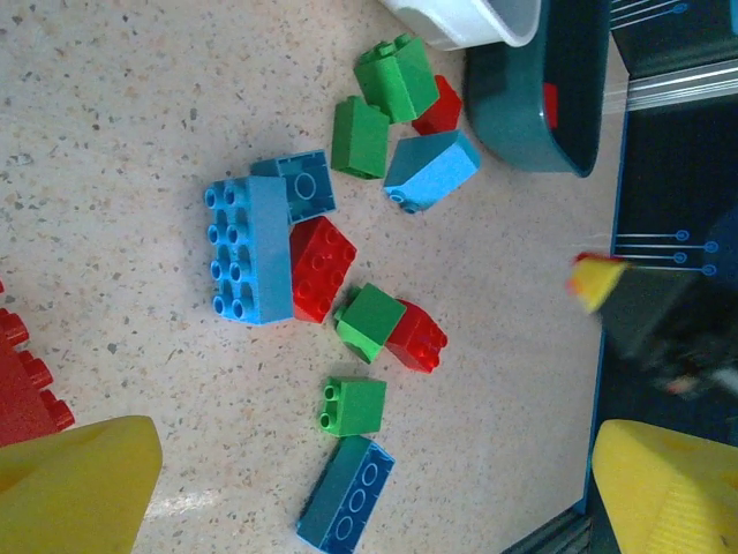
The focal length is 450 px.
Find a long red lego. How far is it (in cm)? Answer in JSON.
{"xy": [324, 254], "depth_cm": 23.4}
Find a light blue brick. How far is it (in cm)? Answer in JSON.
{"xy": [249, 230], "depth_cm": 18.9}
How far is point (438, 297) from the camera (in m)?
0.354
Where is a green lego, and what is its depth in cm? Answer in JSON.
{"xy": [354, 398], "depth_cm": 26.4}
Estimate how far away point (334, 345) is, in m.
0.271
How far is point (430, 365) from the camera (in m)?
0.311
